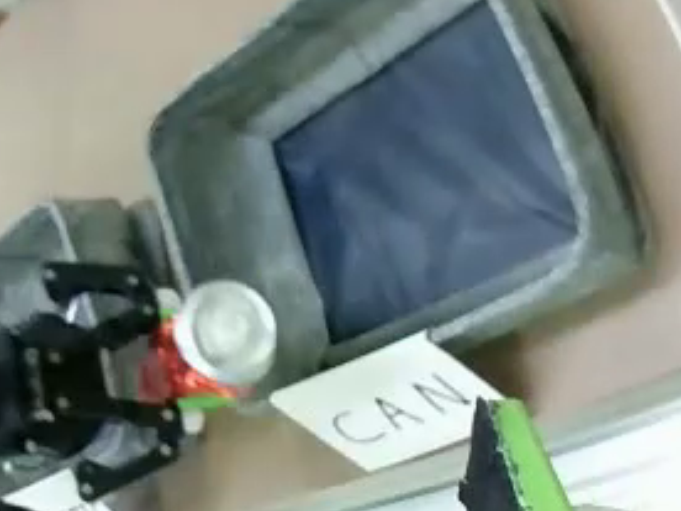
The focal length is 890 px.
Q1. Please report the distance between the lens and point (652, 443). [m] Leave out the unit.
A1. 0.610

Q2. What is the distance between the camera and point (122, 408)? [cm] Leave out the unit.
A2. 49.1

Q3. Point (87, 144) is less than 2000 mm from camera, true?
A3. Yep

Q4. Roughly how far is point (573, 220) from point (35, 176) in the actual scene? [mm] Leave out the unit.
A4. 592

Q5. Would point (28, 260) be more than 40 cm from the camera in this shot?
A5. Yep

